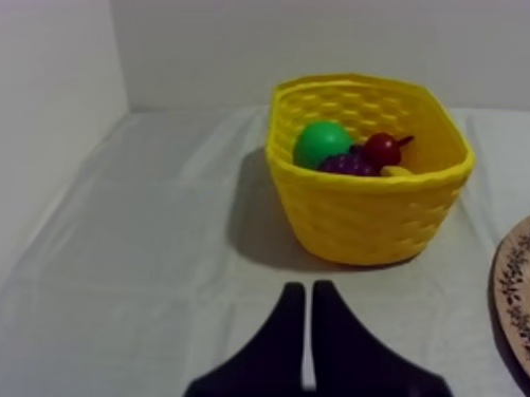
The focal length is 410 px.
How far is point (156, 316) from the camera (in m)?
0.349
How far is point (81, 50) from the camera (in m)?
0.539
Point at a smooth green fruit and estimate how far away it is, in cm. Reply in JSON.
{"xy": [324, 140], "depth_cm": 46.6}
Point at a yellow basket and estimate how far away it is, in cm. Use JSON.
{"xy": [366, 220], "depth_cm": 34.1}
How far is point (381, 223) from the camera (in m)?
0.344
